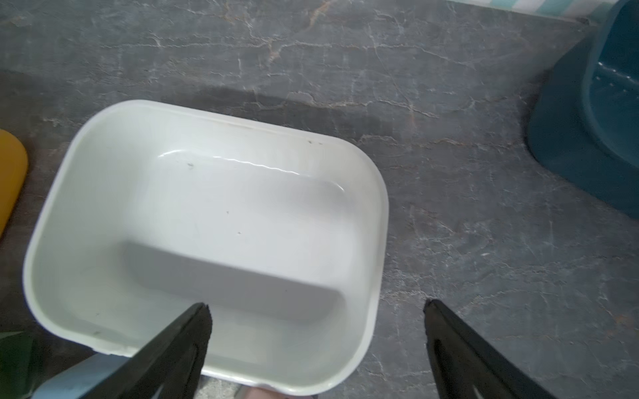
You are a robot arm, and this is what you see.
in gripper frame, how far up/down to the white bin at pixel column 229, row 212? 2.8 cm down
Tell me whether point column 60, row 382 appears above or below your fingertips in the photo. below
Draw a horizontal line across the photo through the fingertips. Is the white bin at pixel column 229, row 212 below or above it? above
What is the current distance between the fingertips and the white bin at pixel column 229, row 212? 15.7 cm
